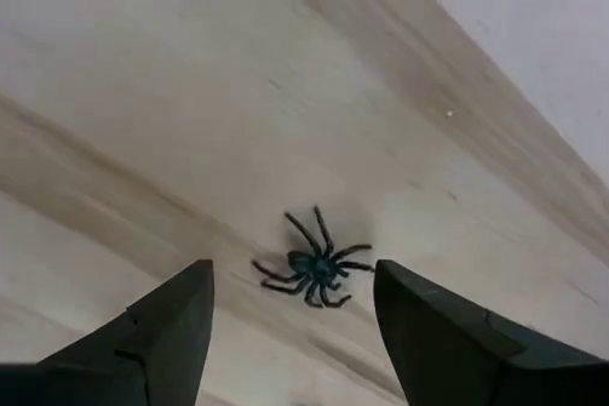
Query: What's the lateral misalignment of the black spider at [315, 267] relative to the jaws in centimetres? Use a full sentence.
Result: Centering the tool tip on the black spider at [315, 267] calls for a sideways translation of 0.3 cm right.
